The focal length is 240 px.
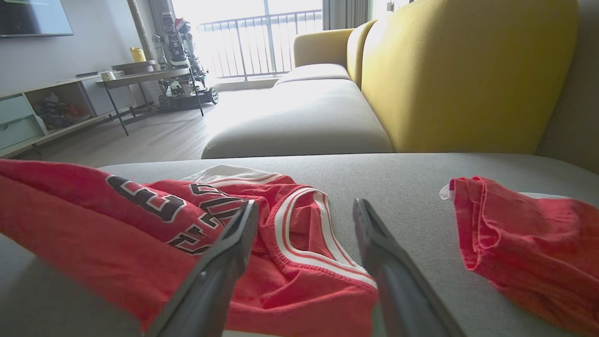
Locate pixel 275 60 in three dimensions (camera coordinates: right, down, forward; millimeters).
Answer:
(-365, -1645, 3646)

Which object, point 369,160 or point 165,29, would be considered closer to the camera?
point 369,160

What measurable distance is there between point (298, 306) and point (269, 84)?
370.2 centimetres

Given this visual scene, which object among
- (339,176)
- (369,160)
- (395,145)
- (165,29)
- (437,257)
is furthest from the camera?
(165,29)

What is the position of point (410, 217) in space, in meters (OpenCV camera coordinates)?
(0.131, 0.058, 0.284)

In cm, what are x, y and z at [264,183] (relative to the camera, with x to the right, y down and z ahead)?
(-5.0, 2.1, 34.9)

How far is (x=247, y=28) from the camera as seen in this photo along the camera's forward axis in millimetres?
3472

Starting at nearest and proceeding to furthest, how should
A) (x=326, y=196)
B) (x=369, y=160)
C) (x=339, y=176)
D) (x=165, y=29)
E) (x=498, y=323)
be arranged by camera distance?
1. (x=498, y=323)
2. (x=326, y=196)
3. (x=339, y=176)
4. (x=369, y=160)
5. (x=165, y=29)

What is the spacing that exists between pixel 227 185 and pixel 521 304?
313 mm

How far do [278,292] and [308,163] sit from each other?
0.27 m

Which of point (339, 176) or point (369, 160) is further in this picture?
point (369, 160)

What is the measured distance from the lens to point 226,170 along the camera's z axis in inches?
14.44

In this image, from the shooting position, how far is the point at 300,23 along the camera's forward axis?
336.4cm

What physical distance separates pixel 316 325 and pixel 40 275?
0.32 meters

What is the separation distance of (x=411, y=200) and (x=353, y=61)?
1708 mm

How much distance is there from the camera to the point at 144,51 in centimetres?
295.0

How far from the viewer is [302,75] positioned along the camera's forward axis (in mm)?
1813

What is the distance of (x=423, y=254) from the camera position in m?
0.23

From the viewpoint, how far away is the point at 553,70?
0.43 meters

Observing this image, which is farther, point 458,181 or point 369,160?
point 369,160

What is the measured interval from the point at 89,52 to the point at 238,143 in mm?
2908

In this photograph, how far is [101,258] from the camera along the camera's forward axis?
0.20m

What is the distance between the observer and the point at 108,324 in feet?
0.68
